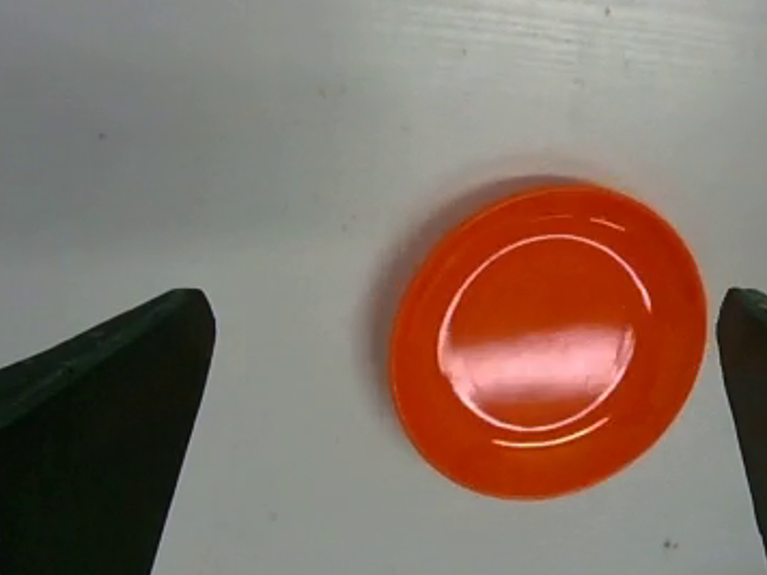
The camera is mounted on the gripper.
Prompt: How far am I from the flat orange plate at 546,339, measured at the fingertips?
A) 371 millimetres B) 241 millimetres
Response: B

